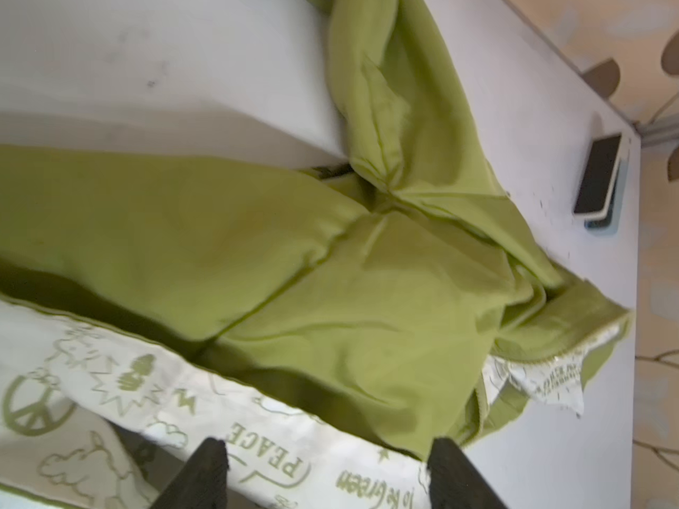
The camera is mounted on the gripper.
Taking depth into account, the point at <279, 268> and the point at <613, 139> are 22.9 inches apart.
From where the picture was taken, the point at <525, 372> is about 14.5 inches away.
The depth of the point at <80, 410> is 6.9 inches.
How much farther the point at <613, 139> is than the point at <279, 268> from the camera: 13.4 inches.
